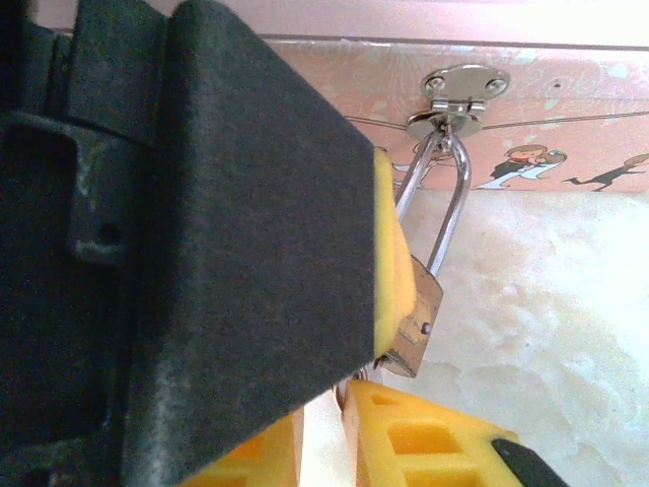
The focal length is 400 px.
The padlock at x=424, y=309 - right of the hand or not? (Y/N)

Y

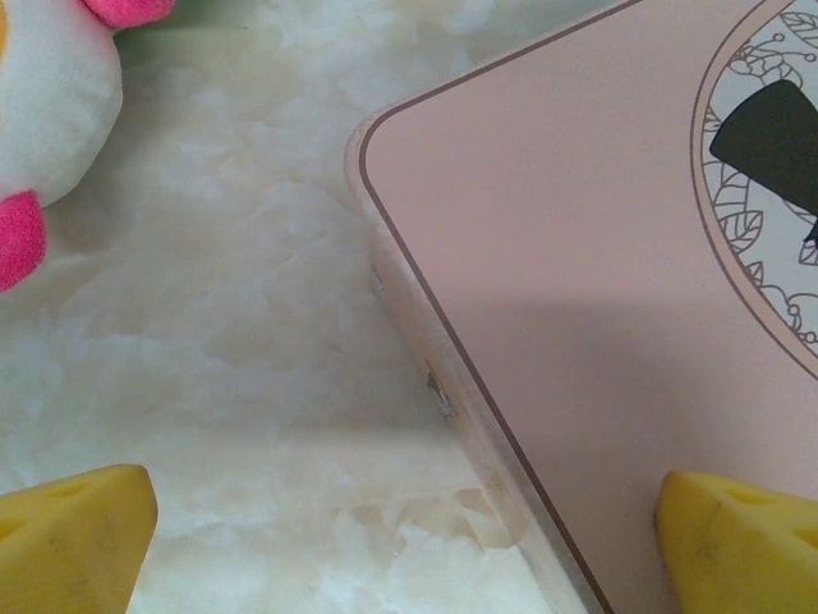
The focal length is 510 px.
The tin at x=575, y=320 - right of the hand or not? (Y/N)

Y

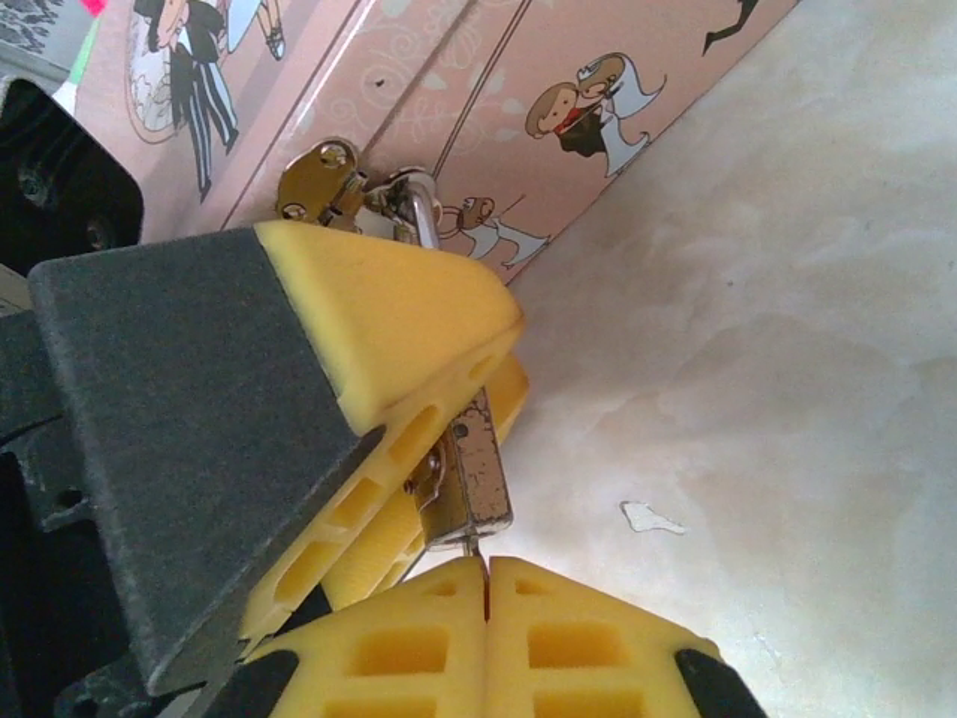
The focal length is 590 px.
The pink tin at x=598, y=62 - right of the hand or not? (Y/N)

Y

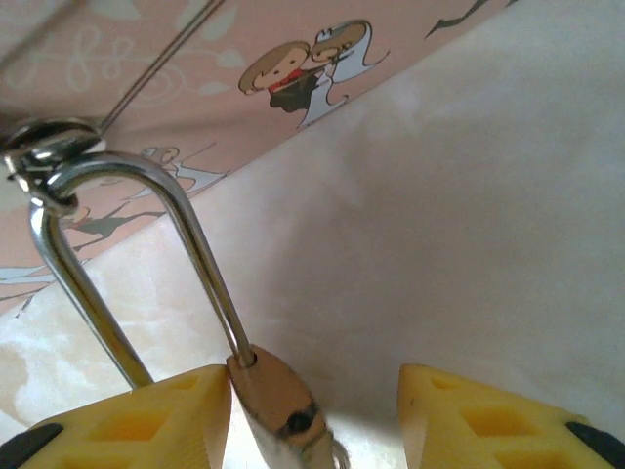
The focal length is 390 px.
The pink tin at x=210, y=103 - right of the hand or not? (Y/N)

N

